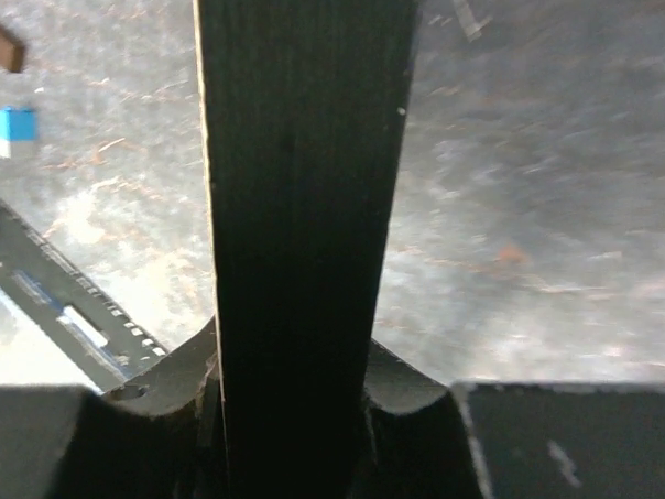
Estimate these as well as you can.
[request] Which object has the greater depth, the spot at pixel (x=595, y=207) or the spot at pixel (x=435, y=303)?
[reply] spot at pixel (x=435, y=303)
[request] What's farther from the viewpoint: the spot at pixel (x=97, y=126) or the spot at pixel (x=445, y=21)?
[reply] spot at pixel (x=97, y=126)
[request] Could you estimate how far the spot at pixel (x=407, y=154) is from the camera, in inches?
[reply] 12.9
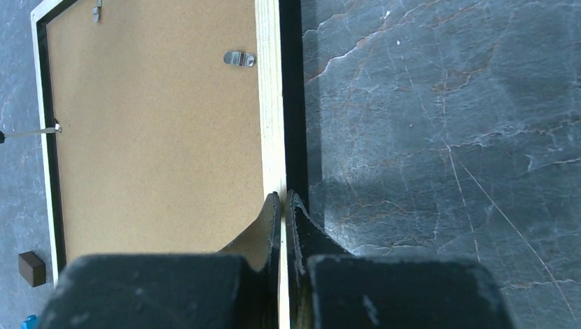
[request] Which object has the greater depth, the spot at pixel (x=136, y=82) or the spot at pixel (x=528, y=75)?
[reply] spot at pixel (x=136, y=82)
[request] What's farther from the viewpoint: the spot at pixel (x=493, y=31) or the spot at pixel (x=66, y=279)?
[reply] spot at pixel (x=493, y=31)
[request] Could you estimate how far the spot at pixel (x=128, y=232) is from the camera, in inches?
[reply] 10.3
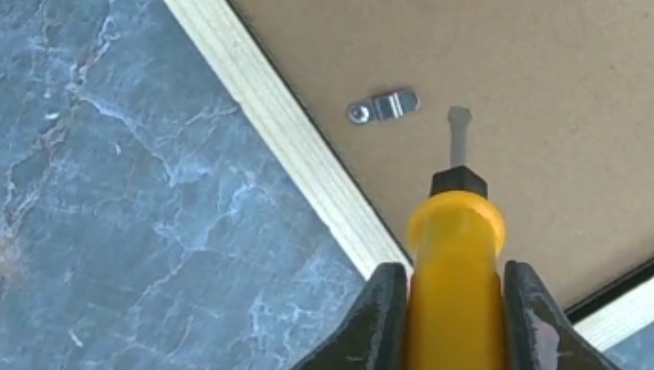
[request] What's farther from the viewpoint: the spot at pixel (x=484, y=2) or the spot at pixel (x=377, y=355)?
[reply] spot at pixel (x=484, y=2)
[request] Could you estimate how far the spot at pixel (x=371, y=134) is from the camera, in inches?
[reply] 10.4
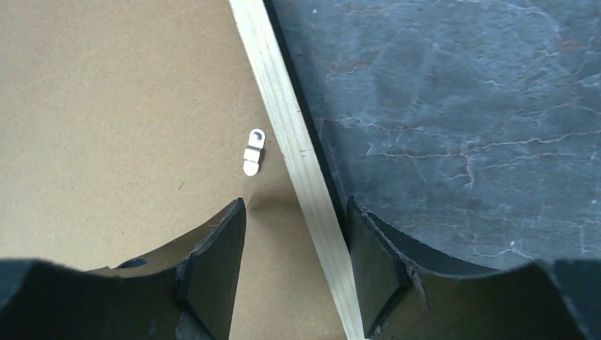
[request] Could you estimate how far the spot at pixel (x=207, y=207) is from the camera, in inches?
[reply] 6.9
